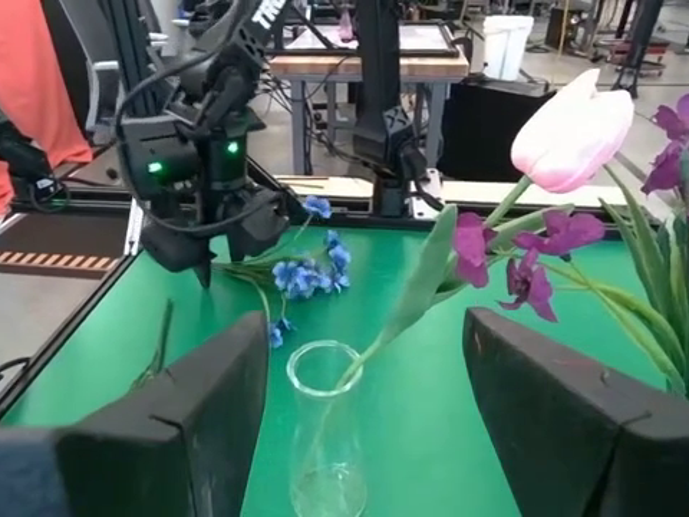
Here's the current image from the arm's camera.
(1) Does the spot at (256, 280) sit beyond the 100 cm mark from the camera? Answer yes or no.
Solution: No.
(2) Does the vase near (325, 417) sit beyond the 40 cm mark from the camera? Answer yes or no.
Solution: No.
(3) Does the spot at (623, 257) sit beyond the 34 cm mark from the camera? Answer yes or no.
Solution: Yes.
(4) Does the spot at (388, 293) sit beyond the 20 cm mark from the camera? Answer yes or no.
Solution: Yes.
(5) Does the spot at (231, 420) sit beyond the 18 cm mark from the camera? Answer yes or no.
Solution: No.
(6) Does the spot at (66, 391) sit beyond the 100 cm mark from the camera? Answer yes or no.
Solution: No.
